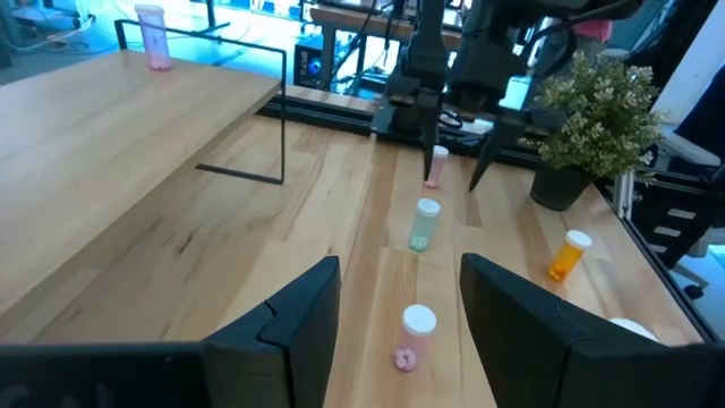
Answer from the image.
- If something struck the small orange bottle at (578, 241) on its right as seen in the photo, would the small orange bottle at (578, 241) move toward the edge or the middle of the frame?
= the middle
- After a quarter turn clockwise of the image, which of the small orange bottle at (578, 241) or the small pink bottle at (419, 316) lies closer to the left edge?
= the small pink bottle
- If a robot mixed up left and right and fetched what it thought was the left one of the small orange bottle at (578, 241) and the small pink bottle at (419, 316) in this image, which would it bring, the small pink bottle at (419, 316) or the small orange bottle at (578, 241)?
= the small orange bottle
